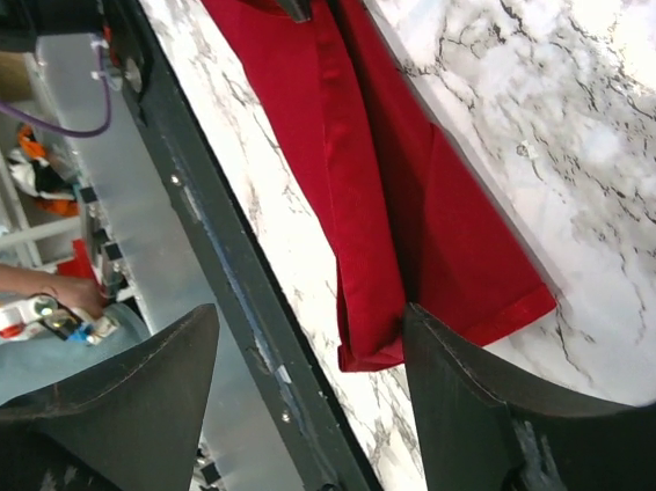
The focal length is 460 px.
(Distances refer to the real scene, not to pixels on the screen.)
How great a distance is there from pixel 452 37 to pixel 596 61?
0.049 metres

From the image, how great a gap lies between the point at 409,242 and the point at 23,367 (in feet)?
3.204

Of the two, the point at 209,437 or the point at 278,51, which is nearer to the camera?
the point at 278,51

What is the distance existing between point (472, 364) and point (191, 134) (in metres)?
0.338

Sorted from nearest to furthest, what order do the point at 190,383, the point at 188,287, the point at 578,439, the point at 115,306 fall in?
the point at 578,439, the point at 190,383, the point at 188,287, the point at 115,306

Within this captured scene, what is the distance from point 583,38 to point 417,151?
6.2 centimetres

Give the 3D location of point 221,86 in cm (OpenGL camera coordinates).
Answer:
(-7.0, 10.6, -30.3)

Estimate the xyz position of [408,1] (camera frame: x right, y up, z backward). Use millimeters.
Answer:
(29, 88, -165)

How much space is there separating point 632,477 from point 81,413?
0.228ft

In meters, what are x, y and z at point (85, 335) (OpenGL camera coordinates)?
(-0.445, -0.164, -0.823)

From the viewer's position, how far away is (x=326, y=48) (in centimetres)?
17.3

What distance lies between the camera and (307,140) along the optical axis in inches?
8.78

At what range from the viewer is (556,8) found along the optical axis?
0.127 m

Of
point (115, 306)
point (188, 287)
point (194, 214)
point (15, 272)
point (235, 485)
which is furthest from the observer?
point (115, 306)

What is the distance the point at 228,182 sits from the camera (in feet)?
1.180

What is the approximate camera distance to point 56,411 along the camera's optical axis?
6.6 centimetres

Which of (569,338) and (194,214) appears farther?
(194,214)

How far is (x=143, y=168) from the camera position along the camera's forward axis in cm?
51.7

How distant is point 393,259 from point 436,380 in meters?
0.070

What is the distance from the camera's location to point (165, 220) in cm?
51.1

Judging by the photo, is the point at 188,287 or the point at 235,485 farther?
the point at 235,485

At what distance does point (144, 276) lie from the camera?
0.710 metres

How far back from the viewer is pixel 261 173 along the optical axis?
0.299 m
